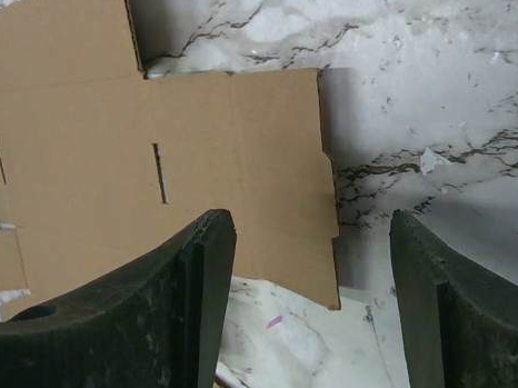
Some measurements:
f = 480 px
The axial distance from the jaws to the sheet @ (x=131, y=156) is seven centimetres.
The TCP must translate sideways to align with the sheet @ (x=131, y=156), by nine centimetres to the left.
